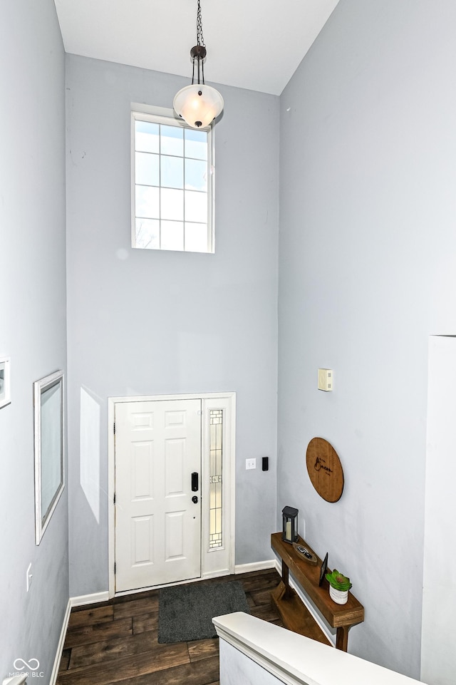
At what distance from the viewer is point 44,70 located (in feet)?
7.91

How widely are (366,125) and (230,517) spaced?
3.75m

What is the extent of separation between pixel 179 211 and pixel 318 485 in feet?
9.93

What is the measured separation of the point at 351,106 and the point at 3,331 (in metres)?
2.76

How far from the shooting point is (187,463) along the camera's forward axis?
3727 millimetres

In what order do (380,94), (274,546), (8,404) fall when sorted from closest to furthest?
(8,404) < (380,94) < (274,546)

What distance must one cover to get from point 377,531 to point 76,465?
104 inches

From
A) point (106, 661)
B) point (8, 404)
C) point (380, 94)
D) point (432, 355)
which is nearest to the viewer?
point (8, 404)

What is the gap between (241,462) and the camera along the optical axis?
389 cm

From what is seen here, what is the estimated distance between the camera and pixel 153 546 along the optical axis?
3.62 m

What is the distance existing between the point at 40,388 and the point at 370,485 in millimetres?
2241

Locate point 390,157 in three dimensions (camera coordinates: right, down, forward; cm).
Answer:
(102, -115, 224)

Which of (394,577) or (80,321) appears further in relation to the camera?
(80,321)

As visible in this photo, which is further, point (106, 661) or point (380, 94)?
point (106, 661)

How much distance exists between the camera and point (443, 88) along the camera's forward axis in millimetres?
1847

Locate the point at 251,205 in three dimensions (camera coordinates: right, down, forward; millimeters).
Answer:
(261, -1494, 3910)

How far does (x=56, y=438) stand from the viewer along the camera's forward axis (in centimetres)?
285

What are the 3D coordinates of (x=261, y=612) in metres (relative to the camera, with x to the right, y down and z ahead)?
(0.30, 2.46, 3.26)

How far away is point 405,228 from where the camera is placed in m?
2.12

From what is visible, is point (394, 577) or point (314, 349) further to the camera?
point (314, 349)

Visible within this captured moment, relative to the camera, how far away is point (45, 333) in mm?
2416

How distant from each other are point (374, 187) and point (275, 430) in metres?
2.62

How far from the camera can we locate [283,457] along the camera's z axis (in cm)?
386
